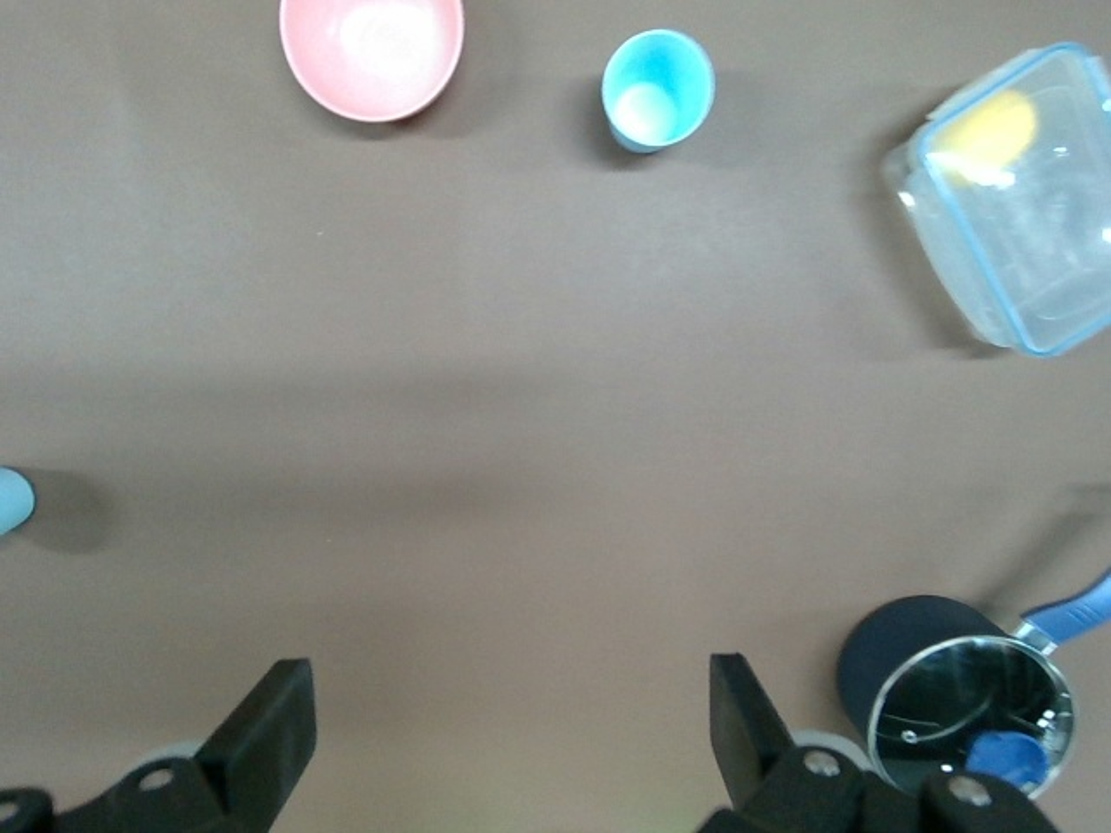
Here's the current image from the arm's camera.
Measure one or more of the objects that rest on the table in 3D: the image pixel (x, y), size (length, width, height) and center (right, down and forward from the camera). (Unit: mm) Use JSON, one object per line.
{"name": "light blue cup", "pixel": [658, 85], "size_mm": [76, 74, 66], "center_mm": [75, -247, 514]}

